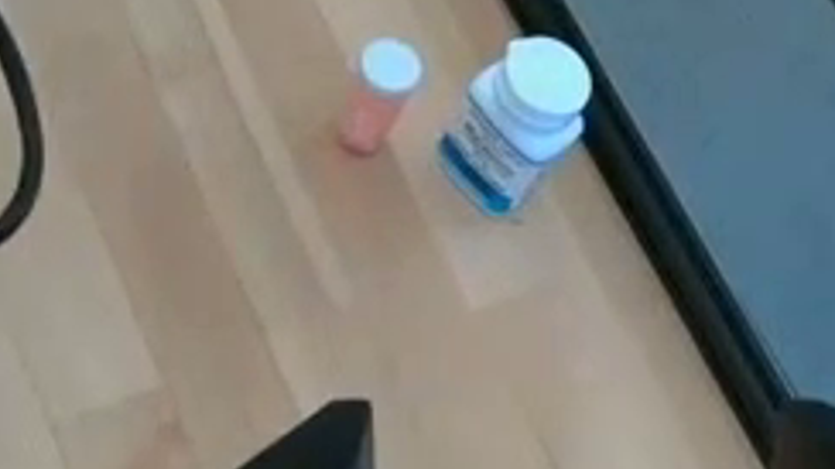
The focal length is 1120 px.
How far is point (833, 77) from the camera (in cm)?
184.2
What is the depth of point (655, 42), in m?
1.745
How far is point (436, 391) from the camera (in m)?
0.492
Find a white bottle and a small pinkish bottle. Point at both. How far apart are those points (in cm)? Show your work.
White bottle: at (518, 128), depth ≈ 47.9 cm
Small pinkish bottle: at (391, 66), depth ≈ 47.8 cm
Offset across the image ≈ 6.0 cm
Depth offset = 47.9 − 47.8 = 0.1 cm
Straight-line distance = √(offset across the image² + depth offset²) = √(6.0² + 0.1²) = 6.0 cm
